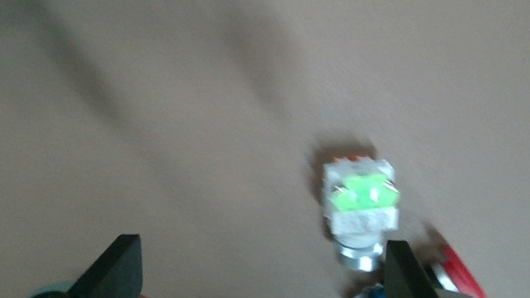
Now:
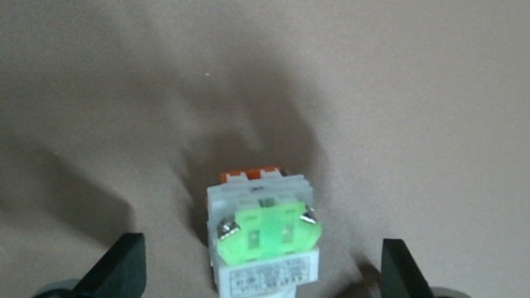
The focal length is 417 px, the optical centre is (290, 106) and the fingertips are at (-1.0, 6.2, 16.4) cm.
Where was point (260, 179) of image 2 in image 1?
[357, 161]
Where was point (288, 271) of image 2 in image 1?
[375, 219]
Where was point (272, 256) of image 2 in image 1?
[365, 207]
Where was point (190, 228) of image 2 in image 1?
[311, 193]
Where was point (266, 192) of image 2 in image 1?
[361, 168]
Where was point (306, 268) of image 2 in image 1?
[387, 218]
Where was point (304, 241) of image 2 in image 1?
[386, 200]
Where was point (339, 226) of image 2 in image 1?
[412, 200]
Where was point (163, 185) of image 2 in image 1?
[295, 163]
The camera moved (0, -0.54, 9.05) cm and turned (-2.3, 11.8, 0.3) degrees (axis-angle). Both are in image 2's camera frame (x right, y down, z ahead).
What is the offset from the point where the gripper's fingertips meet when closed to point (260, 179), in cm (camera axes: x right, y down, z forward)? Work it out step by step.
Match in image 1: (357, 161)
Lens distortion: small
Corrected for the turn = (357, 161) rotated by (2.3, -11.8, -0.3) degrees = (271, 143)
Disparity in y = 143 - 179 = -36 px
Pixels from centre = 143 - 106 = 37 px
Depth = (focal length * move down - pixels from centre * move ahead) / disparity = (417 * (-0.54) - 37 * 9.05) / (-36) = (-225.18 - 334.85) / (-36) = -560.03 / (-36) = 15.6 cm
Right of the camera = (x - centre x) * depth / focal length = (260 - 290) * 15.6 / 417 = -1.1 cm
Down from the camera = (y - centre y) * depth / focal length = (179 - 106) * 15.6 / 417 = 2.7 cm
Offset = (right, down, depth) - fingertips = (-1.1, 2.7, 15.6) - (-1.0, 6.2, 16.4) = (-0.1, -3.5, -0.8) cm
Is that point where the fingertips would close? no
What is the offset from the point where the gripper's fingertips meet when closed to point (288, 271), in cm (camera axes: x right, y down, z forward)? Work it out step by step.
Match in image 1: (375, 219)
Lens distortion: small
Corrected for the turn = (375, 219) rotated by (2.3, -11.8, -0.3) degrees = (288, 199)
Disparity in y = 199 - 271 = -72 px
Pixels from centre = 199 - 106 = 93 px
Depth = (focal length * move down - pixels from centre * move ahead) / disparity = (417 * (-0.54) - 93 * 9.05) / (-72) = (-225.18 - 841.65) / (-72) = -1066.83 / (-72) = 14.8 cm
Right of the camera = (x - centre x) * depth / focal length = (288 - 290) * 14.8 / 417 = -0.1 cm
Down from the camera = (y - centre y) * depth / focal length = (271 - 106) * 14.8 / 417 = 5.9 cm
Offset = (right, down, depth) - fingertips = (-0.1, 5.9, 14.8) - (-1.0, 6.2, 16.4) = (0.9, -0.3, -1.6) cm
Is that point where the fingertips would close? yes
